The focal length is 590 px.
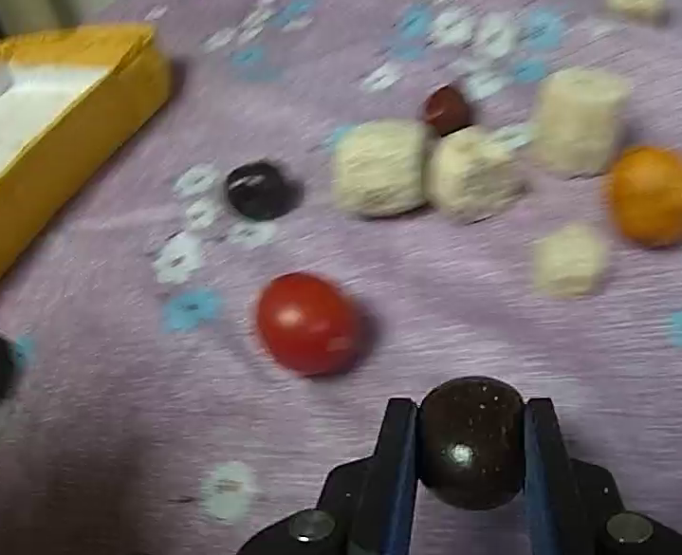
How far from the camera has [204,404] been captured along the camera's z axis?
0.17 m

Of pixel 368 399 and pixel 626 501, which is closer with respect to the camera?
pixel 626 501

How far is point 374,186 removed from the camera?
0.630ft

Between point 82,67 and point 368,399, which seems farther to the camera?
point 82,67

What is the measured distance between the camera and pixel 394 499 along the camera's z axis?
83 millimetres

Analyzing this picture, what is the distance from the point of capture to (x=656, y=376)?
13.8 centimetres

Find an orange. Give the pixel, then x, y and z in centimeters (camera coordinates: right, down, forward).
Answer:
(653,194), at (8.9, -2.4, 15.1)

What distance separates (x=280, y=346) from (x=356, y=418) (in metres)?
0.03

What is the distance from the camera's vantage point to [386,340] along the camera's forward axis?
170mm

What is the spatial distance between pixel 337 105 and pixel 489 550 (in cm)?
20.6

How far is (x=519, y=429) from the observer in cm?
10.7

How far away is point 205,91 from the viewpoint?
318 mm

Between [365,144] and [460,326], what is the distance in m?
0.07

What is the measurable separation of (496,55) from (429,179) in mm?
113

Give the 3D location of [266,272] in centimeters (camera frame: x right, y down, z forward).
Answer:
(-2.6, -0.2, 20.3)

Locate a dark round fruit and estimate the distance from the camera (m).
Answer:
(473, 447), 0.105 m

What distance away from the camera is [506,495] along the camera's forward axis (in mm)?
106

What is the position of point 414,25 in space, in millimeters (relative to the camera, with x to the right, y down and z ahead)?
(36, -140, 303)

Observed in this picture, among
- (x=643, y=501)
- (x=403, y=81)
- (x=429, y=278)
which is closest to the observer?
(x=643, y=501)
